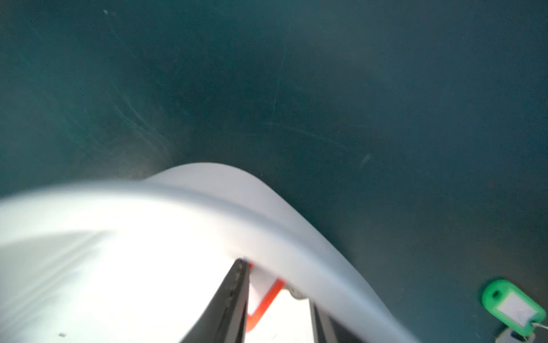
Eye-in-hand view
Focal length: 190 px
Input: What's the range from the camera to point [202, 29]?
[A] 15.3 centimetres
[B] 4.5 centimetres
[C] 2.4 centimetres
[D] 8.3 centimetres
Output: D
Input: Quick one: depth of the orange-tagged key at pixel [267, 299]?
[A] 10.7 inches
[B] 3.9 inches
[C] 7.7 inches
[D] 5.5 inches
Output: B
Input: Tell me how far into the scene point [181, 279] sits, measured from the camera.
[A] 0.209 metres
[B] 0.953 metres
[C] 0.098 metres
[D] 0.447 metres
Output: C
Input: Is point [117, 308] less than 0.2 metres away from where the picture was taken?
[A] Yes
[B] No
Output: A
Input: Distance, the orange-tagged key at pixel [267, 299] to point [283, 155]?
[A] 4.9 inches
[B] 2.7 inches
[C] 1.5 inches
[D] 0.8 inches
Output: B
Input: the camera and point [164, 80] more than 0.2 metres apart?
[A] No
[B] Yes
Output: A
